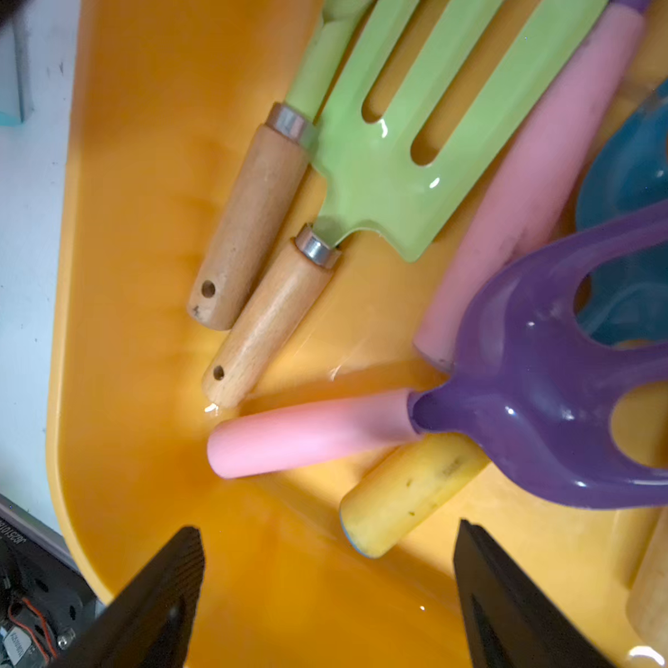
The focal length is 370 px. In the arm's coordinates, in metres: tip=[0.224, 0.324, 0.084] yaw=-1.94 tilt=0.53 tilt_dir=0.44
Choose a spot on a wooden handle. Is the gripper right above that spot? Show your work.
Wooden handle: at (276, 161)
Where the gripper would land: (394, 459)
Offset right in the picture ≈ -0.047 m
Offset up in the picture ≈ 0.106 m
Picture right, in the arm's axes = (cos(yaw), sin(yaw)) = (cos(-1.94), sin(-1.94)) = (-0.361, -0.933)
Picture up, in the arm's axes = (-sin(yaw), cos(yaw)) = (0.933, -0.361)
Move = offset right * picture right + offset up * picture up = -0.047 * (-0.361, -0.933) + 0.106 * (0.933, -0.361) = (0.116, 0.006) m
Goal = tip + move = (0.224, 0.324) + (0.116, 0.006) = (0.340, 0.330) m
Length of the move = sqrt(0.116^2 + 0.006^2) = 0.116 m
Lined up (within 0.02 m)? 0.116 >= 0.02, so no
